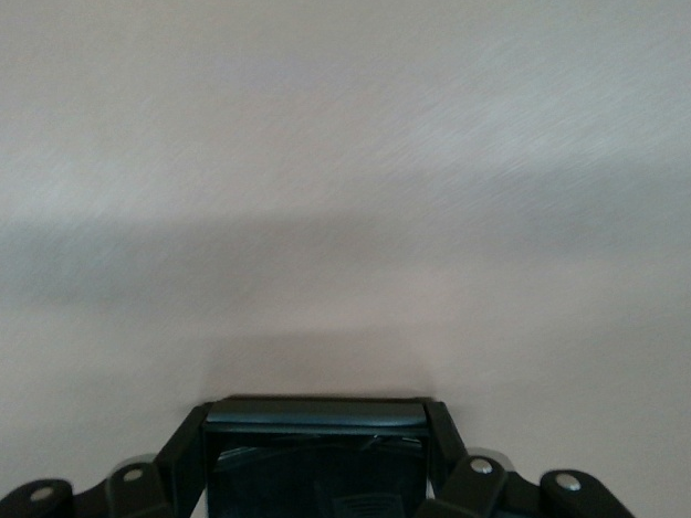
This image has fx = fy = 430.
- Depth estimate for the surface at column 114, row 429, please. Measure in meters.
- 0.148 m
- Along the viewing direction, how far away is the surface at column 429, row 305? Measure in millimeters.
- 144 mm
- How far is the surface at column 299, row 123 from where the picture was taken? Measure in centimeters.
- 13.6 cm
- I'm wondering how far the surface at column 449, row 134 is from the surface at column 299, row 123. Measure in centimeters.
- 4.8 cm
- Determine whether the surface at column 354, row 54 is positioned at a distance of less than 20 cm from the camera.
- yes
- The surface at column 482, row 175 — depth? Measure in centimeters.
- 13.9 cm
